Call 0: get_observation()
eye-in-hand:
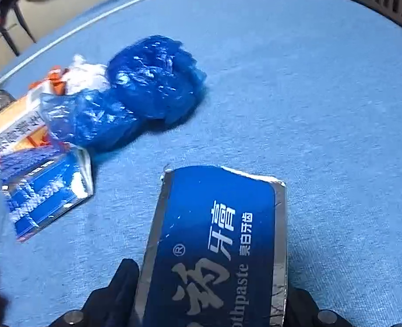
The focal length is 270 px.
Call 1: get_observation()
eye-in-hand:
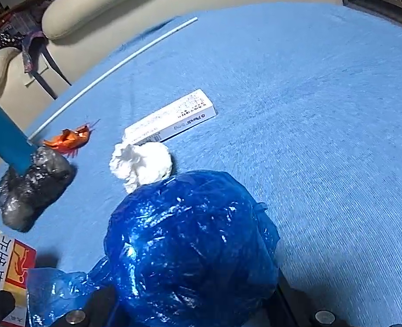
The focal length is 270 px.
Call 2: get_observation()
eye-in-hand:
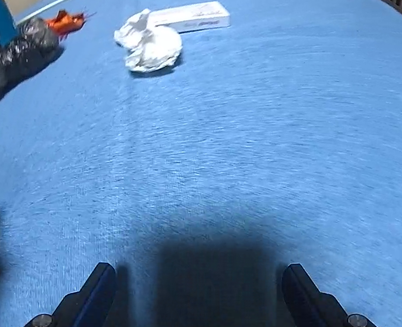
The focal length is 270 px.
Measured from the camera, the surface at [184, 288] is 4.6 in away.
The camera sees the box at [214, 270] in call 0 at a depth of 3.4 in.
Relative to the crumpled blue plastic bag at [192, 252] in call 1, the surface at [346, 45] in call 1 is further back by 8.9 in.
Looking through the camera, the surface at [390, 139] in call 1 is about 7.2 in away.
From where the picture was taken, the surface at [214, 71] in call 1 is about 14.5 in away.
